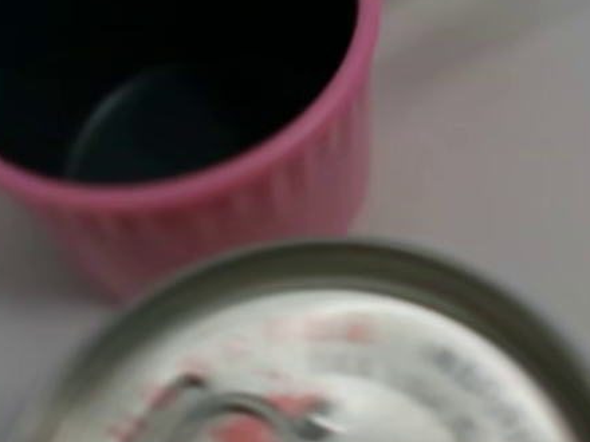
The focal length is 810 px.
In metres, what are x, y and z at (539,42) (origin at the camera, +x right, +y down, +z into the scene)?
(0.071, -0.052, 0.246)

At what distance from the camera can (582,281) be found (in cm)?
20.2

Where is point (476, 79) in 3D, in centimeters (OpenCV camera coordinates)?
(5.2, -4.1, 24.1)

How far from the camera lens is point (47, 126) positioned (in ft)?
0.696

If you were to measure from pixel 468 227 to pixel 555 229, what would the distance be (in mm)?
21

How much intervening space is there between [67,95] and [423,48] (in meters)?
0.106

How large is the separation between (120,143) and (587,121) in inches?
5.04

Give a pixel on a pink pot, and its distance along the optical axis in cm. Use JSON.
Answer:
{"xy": [156, 89], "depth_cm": 23.4}

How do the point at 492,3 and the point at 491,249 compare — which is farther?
the point at 492,3

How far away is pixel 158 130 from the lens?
0.747 ft

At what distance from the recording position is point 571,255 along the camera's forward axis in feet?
0.675

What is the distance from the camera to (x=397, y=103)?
239 mm

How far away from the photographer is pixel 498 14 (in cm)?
25.4

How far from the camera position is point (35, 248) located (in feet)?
0.736

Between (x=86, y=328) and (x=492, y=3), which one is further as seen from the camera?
(x=492, y=3)

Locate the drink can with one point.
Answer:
(329, 435)

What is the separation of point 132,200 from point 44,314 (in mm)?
74

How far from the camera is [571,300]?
199mm
